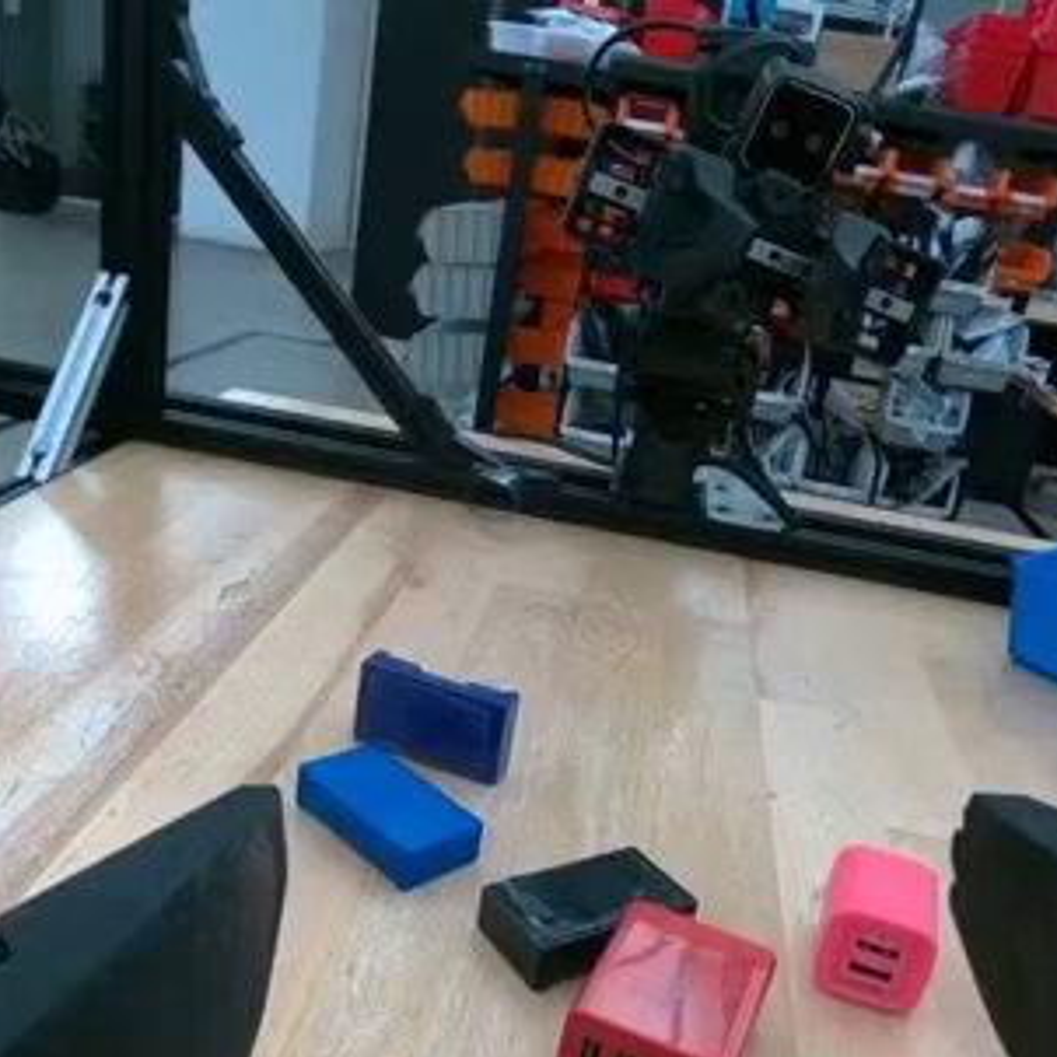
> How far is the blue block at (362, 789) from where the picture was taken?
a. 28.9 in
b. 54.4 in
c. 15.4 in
c.
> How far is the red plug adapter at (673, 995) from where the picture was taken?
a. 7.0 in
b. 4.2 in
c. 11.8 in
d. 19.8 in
c.
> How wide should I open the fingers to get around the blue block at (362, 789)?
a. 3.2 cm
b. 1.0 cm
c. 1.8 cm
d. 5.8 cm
a.
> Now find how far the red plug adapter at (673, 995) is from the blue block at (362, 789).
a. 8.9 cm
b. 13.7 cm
b.
